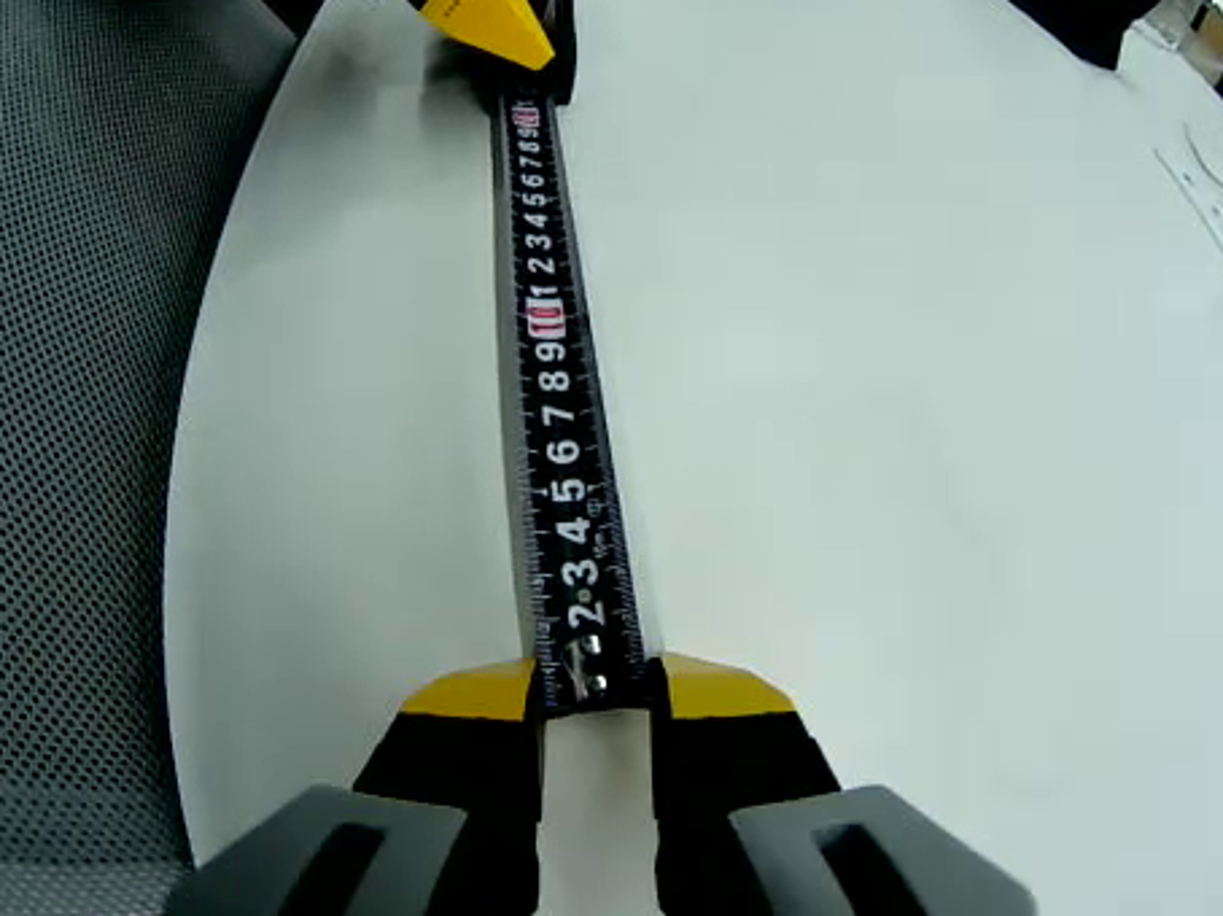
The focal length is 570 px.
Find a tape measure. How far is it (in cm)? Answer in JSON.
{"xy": [572, 553], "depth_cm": 12.7}
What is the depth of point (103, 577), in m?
0.133
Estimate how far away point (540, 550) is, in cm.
12.7
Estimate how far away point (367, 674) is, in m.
0.125
